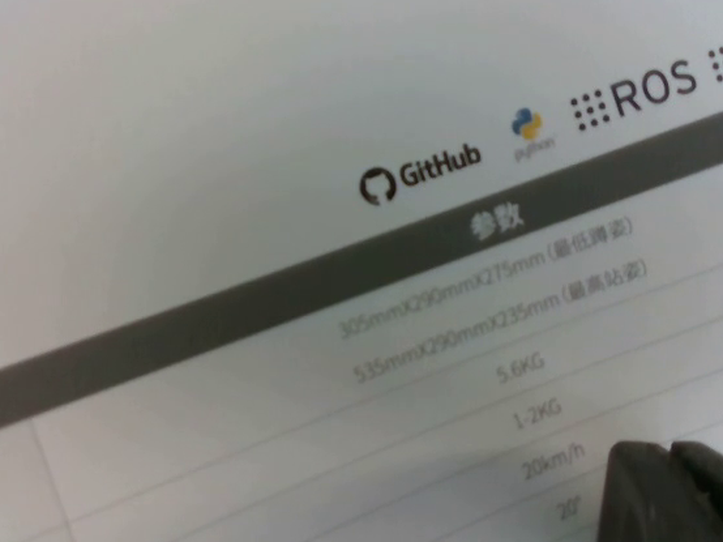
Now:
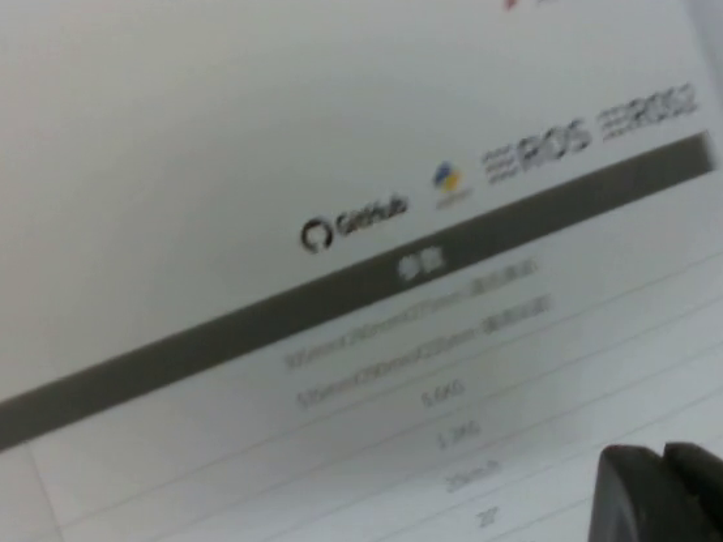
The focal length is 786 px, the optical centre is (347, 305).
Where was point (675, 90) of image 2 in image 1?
out of view
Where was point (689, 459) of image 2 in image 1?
on the gripper
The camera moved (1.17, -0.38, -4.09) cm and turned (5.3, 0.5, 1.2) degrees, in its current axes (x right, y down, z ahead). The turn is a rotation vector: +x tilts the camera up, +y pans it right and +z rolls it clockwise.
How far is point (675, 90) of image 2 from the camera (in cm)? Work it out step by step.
Match in image 1: out of view, so can't triangulate
Depth ≈ 18.4 cm
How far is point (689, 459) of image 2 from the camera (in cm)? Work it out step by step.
Match in image 1: it moves with the camera, so can't triangulate
Depth ≈ 10.5 cm
